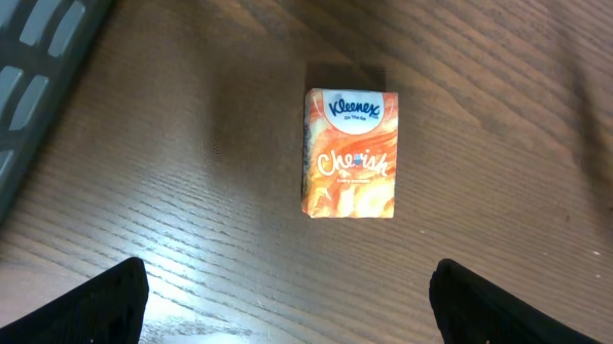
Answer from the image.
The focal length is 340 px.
In the plane at right angles to the fingers, the tool must move to align with the packet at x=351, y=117 by 0.04 m to the right and 0.01 m up.
Measured along the approach axis, the fingertips are short of the packet by 0.11 m.
